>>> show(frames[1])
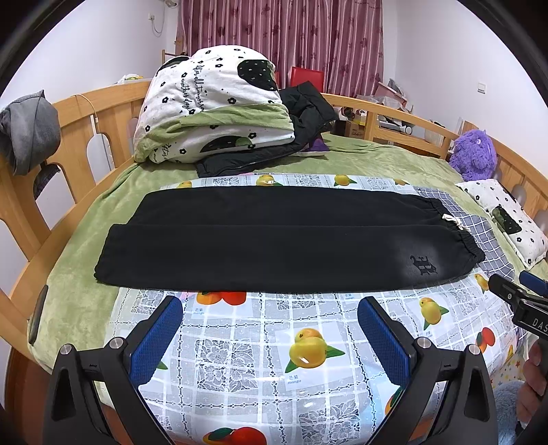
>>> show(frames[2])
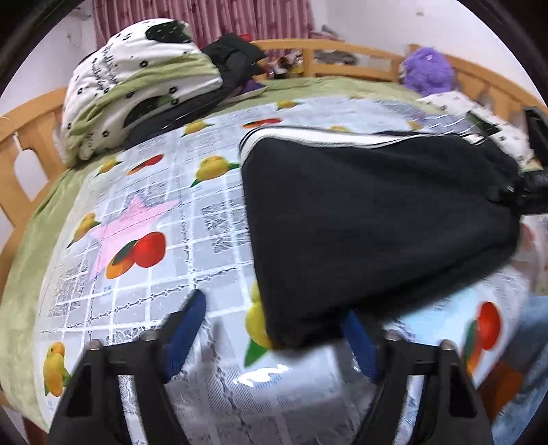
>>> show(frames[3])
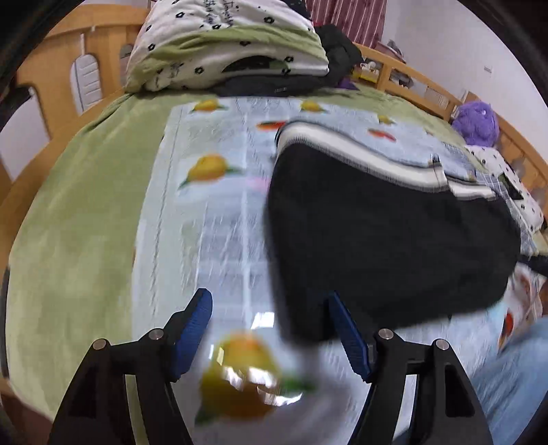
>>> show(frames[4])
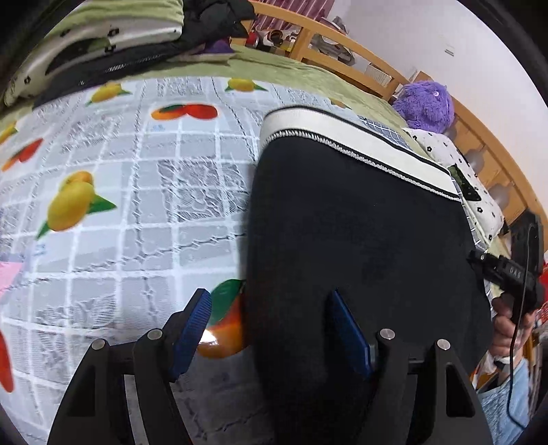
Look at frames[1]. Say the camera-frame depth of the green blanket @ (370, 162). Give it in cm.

83 centimeters

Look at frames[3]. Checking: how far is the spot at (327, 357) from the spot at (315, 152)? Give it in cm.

20 centimeters

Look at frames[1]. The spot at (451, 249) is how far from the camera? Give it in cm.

40 centimeters

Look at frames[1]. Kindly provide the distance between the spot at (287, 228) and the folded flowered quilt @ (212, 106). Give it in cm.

50 centimeters

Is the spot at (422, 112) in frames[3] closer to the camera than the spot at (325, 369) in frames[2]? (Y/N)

N

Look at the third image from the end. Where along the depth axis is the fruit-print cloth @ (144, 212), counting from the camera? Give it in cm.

25 centimeters

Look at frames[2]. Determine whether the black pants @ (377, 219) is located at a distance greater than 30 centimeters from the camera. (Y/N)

N

